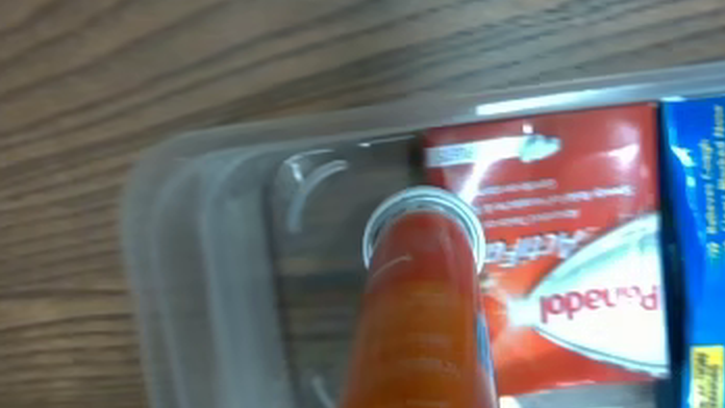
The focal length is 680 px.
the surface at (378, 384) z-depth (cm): 9.6
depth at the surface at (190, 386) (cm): 25.5
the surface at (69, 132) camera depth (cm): 24.5
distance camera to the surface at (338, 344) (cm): 24.9
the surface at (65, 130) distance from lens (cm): 24.5
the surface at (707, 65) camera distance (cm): 22.9
